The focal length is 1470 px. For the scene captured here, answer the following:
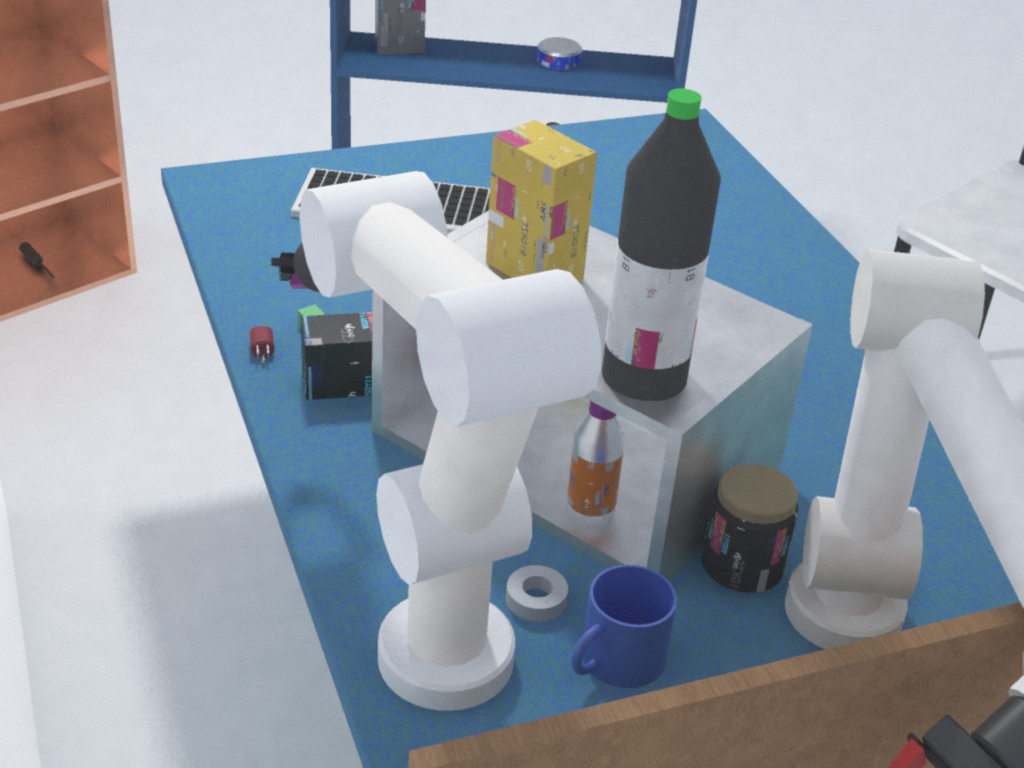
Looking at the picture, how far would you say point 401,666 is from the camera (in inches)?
55.19

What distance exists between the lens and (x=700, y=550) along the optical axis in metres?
1.609

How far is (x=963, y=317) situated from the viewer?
4.325 ft

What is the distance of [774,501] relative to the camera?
150.9 centimetres

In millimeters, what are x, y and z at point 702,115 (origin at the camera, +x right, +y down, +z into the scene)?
(322, -454, 2480)

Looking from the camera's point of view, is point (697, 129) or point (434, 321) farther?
point (697, 129)

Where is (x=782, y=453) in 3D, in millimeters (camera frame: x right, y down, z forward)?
(313, 80, 1697)

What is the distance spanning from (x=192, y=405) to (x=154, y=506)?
290 millimetres

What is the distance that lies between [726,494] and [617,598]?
15.7cm

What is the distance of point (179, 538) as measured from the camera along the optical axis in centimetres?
248.9

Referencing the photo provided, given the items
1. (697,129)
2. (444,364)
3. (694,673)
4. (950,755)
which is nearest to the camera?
(444,364)

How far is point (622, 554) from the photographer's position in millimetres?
1575

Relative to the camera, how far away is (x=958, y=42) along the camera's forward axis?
14.545 ft

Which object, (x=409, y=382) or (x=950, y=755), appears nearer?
(x=950, y=755)

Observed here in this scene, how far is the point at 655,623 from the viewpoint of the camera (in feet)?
4.587

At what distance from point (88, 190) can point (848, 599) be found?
6.520 ft

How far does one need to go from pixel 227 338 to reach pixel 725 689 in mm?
922
